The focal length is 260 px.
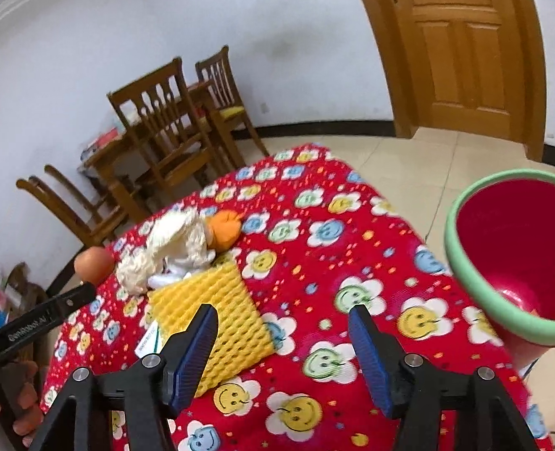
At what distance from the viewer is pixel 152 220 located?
0.474m

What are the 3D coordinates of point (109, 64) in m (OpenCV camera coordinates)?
(-1.626, -1.577, 1.755)

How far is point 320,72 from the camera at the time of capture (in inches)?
60.90

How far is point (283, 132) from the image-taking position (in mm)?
2157

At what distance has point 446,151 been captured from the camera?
123.3 cm

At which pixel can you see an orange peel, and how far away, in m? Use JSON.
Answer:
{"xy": [226, 227], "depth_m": 0.300}

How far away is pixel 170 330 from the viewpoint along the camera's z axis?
0.165m

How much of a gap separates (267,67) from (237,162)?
0.863 m

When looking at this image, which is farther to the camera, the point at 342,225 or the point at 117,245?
the point at 117,245

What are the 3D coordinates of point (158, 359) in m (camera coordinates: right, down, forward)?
(-0.040, 0.043, 0.071)

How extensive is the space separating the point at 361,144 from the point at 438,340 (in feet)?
5.429

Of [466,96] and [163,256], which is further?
[466,96]

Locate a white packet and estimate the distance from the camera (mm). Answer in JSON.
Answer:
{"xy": [149, 339], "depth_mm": 183}

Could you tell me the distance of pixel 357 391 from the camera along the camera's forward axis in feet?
0.441

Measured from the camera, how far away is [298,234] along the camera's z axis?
0.274m

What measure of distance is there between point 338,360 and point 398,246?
11.2 cm

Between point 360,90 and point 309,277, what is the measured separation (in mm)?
1634

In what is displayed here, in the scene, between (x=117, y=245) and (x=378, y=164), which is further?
(x=378, y=164)

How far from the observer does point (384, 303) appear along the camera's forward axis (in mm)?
177
